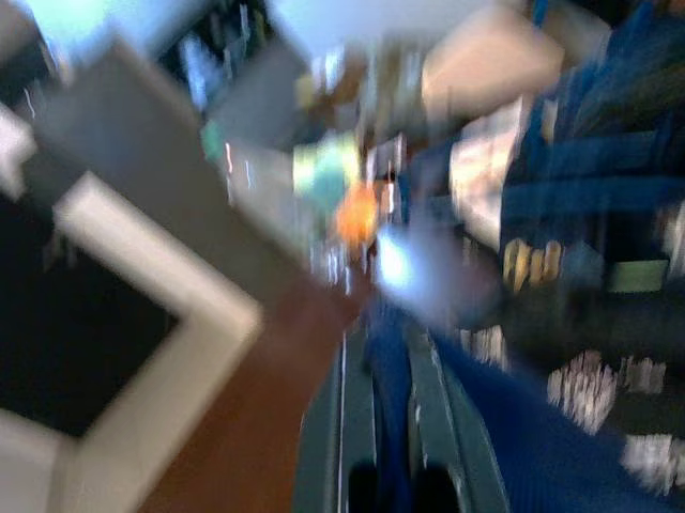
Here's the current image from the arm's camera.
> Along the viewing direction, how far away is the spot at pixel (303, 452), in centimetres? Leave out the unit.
7.0
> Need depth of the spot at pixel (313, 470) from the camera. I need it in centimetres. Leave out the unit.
6.6
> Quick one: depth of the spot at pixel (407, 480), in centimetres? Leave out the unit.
7.2
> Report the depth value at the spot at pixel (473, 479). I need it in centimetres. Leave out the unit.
6.5
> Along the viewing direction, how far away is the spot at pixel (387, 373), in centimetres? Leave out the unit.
8.5
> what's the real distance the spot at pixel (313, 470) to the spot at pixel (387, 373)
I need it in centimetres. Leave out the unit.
2.5
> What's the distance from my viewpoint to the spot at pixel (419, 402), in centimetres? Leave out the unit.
7.7
